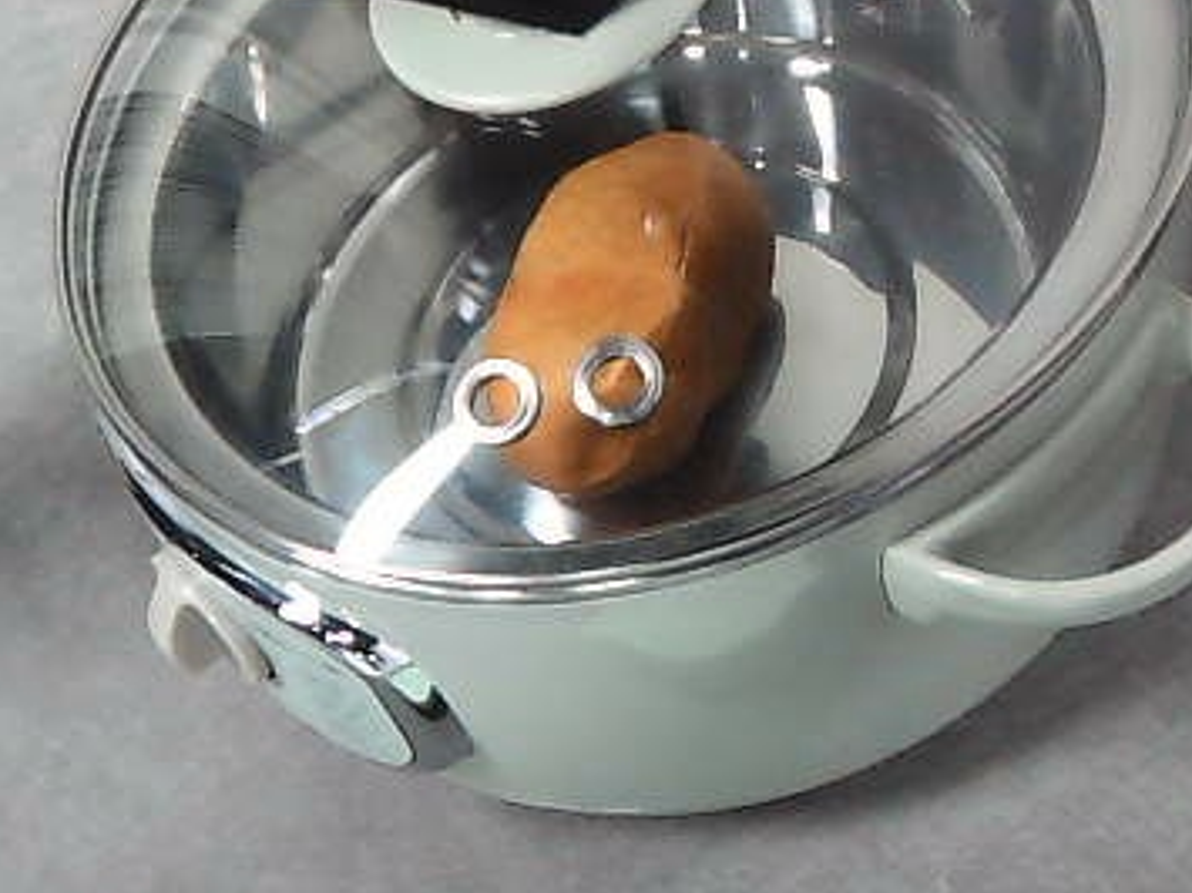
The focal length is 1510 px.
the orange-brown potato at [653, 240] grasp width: 58 millimetres.
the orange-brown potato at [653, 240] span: 89 millimetres.
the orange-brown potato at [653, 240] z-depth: 338 millimetres.
